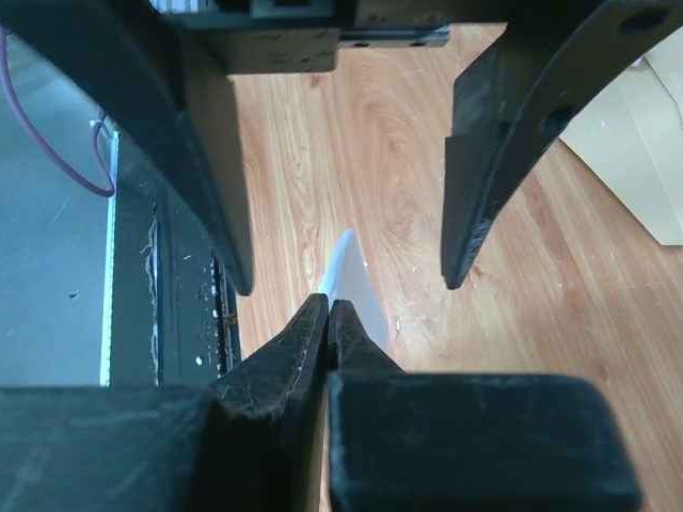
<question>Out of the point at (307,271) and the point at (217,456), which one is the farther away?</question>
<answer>The point at (307,271)</answer>
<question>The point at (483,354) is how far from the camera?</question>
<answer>32.2 cm</answer>
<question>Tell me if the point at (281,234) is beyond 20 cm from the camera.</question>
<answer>Yes</answer>
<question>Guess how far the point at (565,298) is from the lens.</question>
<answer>31.6 cm</answer>
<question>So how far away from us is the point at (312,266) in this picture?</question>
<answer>39.8 cm</answer>
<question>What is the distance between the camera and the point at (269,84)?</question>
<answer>49.9 cm</answer>
